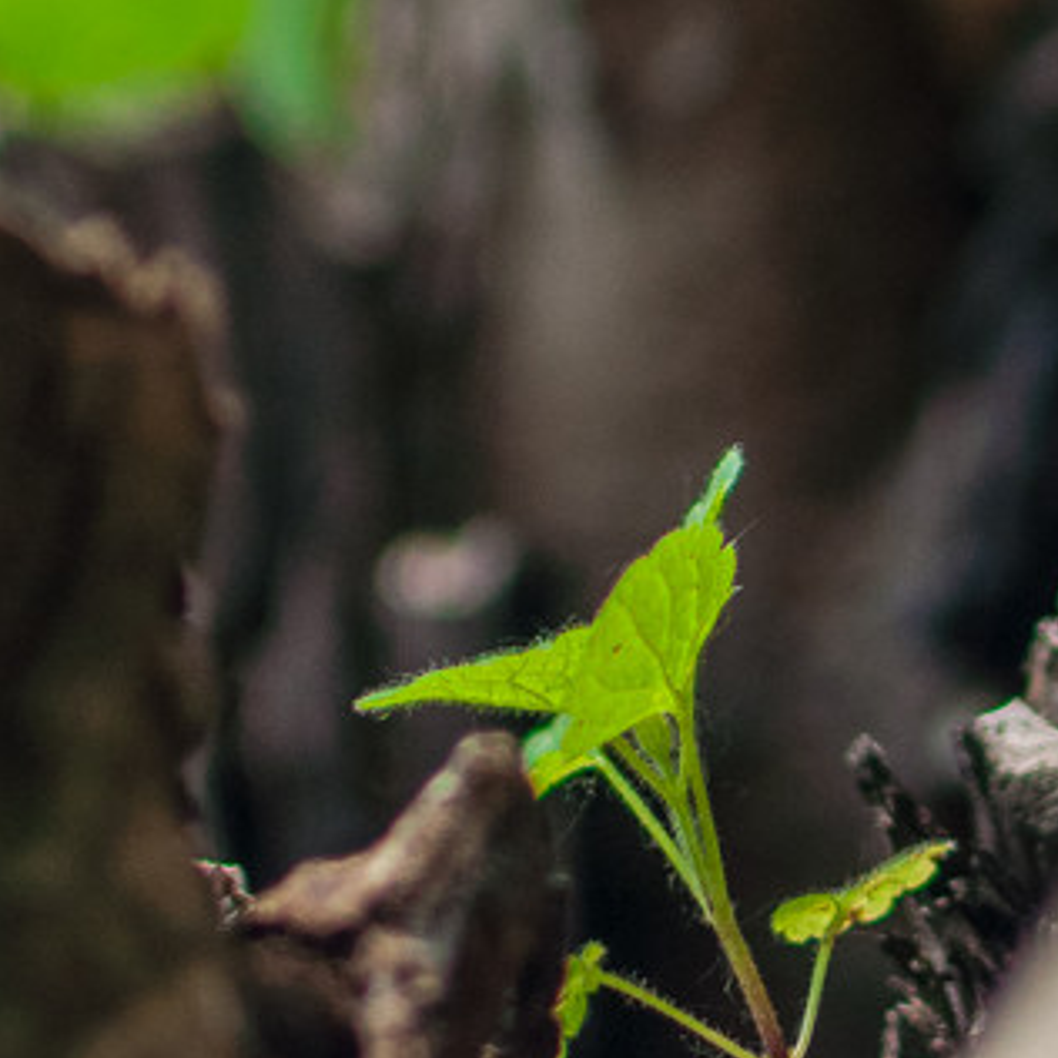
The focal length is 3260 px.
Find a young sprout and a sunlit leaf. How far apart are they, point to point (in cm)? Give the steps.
Young sprout: at (667, 788), depth ≈ 26.8 cm
Sunlit leaf: at (493, 681), depth ≈ 25.8 cm
Offset across the image ≈ 1.8 cm
Depth offset = 26.8 − 25.8 = 1.0 cm
Straight-line distance = √(offset across the image² + depth offset²) = √(1.8² + 1.0²) = 2.1 cm
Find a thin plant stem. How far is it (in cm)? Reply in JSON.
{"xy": [754, 999], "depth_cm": 27.1}
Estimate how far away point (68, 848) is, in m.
0.23
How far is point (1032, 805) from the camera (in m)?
0.28
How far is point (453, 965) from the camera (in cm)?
24.3
